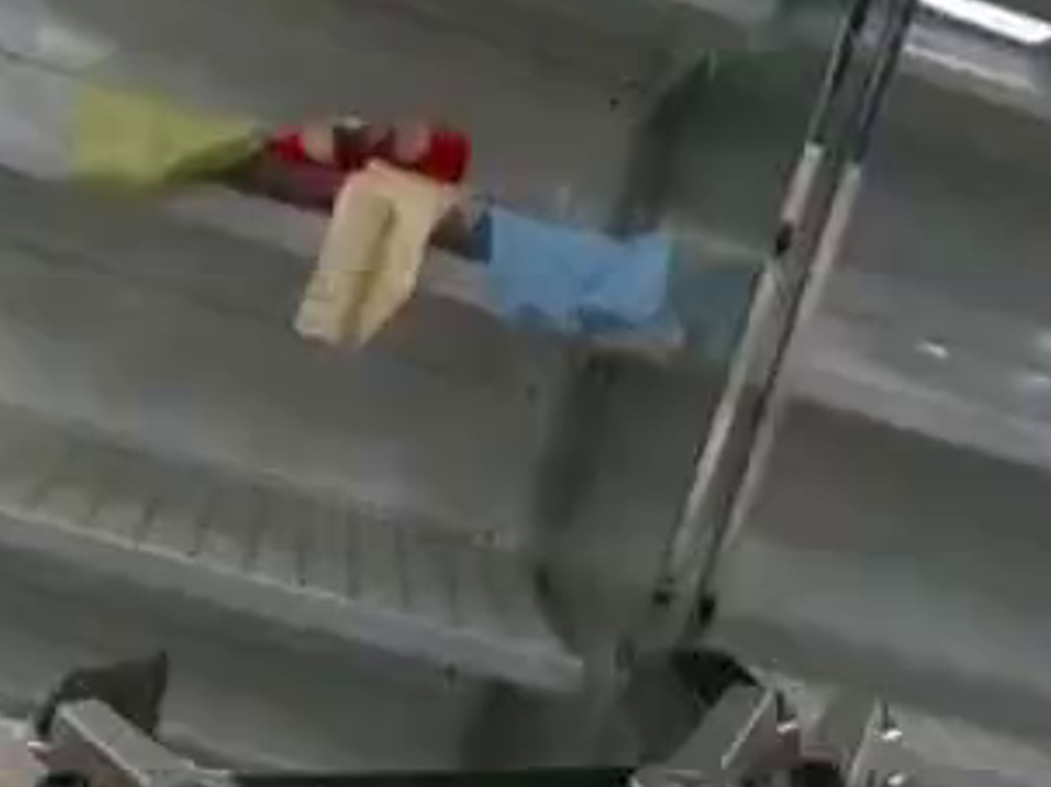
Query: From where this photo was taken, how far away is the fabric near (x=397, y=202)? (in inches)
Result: About 43.5 in.
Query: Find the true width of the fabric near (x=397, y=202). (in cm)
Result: My estimate is 9.7 cm.
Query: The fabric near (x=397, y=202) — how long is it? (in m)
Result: Best guess, 0.181 m.
